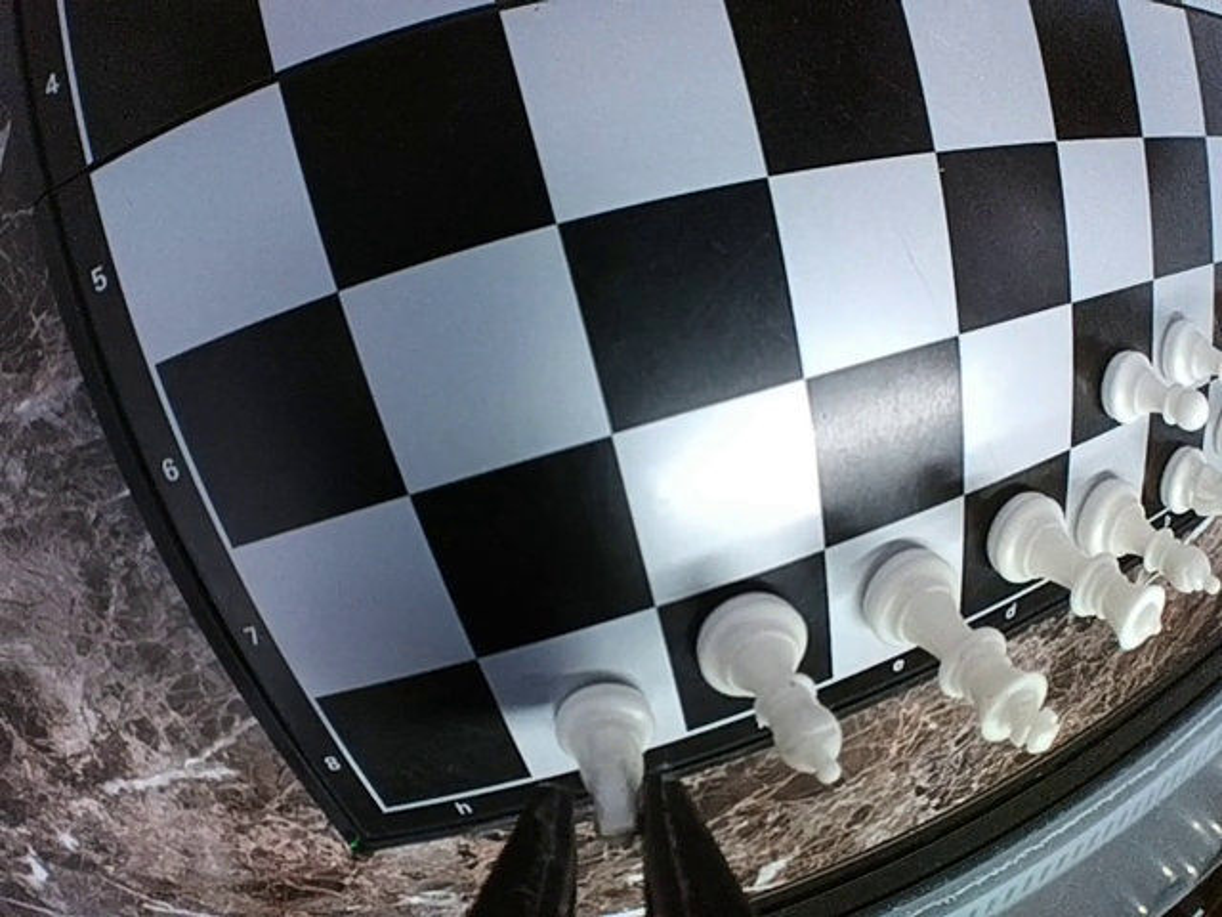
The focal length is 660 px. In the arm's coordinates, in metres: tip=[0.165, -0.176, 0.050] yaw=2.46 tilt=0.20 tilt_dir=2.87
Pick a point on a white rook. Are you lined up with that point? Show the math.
White rook: at (610, 734)
Where the gripper would land: (598, 764)
Gap right in the picture ~ 0.003 m
Gap up in the picture ~ 0.005 m
Picture right, in the arm's axes = (cos(yaw), sin(yaw)) = (cos(2.46), sin(2.46)) = (-0.777, 0.630)
Picture up, in the arm's axes = (-sin(yaw), cos(yaw)) = (-0.630, -0.777)
Move = gap right * picture right + gap up * picture up = 0.003 * (-0.777, 0.630) + 0.005 * (-0.630, -0.777) = (-0.005, -0.002) m
Target = tip + move = (0.165, -0.176) + (-0.005, -0.002) = (0.160, -0.178) m
Distance to move = sqrt((-0.005)**2 + (-0.002)**2) = 0.005 m
Lined up (within 0.02 m)? 0.005 < 0.02, so yes
